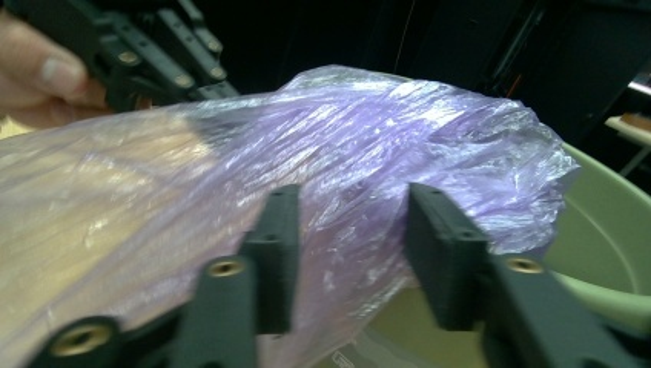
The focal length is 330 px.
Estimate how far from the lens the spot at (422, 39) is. About 156 cm from the camera.
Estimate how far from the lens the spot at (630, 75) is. It's about 126 cm away.
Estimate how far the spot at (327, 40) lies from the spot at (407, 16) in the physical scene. roughly 37 cm
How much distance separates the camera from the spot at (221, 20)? Close to 126 cm.
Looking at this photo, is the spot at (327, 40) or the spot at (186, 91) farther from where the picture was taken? The spot at (327, 40), I'd say.
